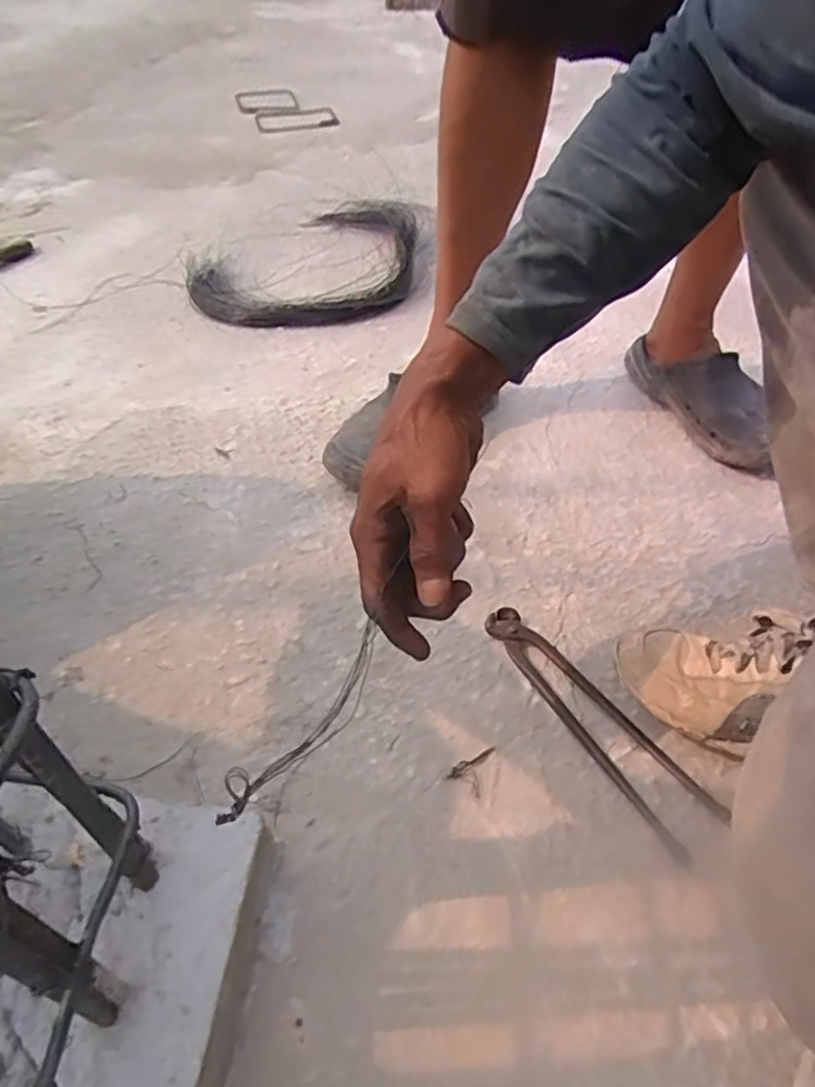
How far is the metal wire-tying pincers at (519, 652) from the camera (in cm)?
54.1
